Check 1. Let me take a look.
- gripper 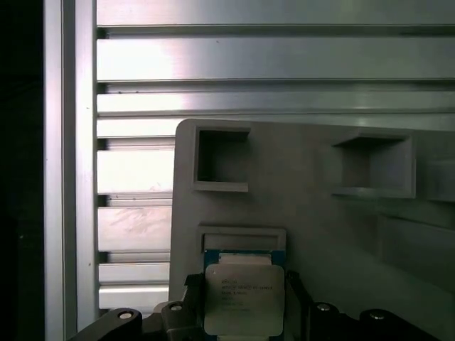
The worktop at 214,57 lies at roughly 0.20 m from the camera.
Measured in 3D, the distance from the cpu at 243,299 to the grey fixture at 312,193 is 0.09 m.
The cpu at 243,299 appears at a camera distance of 0.15 m.
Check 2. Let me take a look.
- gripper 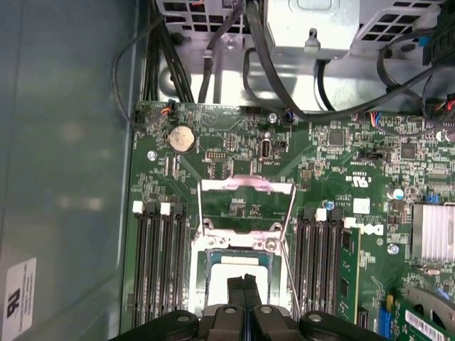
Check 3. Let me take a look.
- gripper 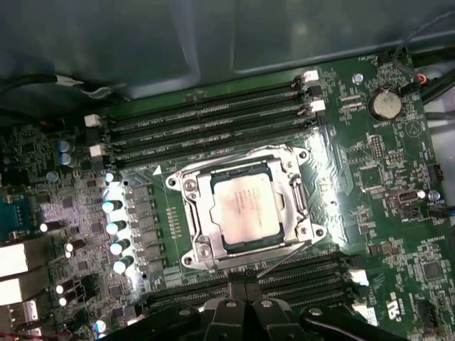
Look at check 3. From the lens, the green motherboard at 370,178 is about 0.20 m away.
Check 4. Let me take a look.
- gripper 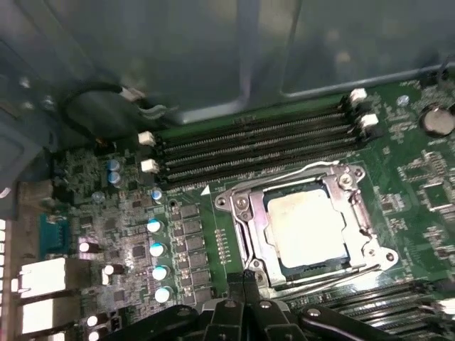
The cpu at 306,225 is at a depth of 0.17 m.
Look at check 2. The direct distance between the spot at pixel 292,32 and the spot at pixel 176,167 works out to 0.13 m.
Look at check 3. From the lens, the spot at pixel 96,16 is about 0.11 m away.
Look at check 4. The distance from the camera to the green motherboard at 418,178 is 0.19 m.
